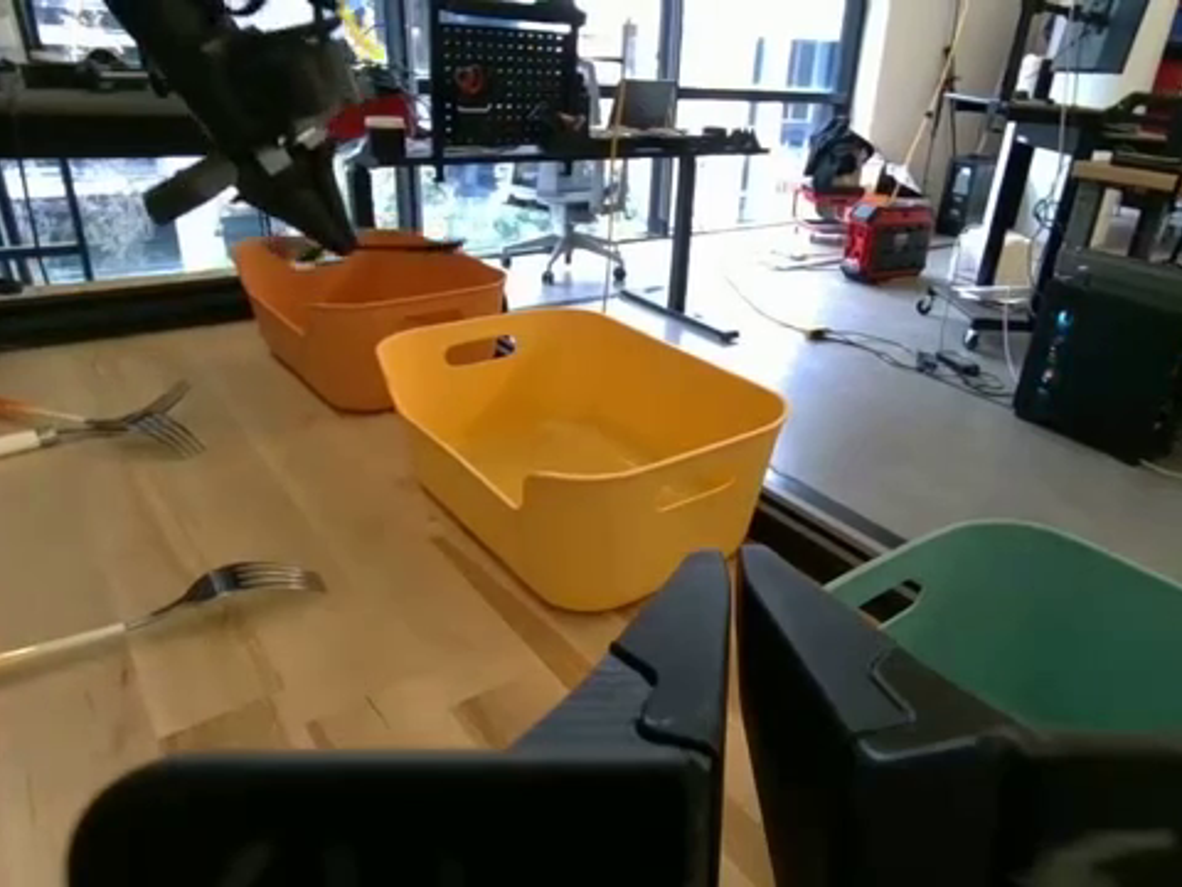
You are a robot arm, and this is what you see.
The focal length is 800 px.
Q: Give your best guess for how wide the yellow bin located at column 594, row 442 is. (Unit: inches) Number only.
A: 8.3
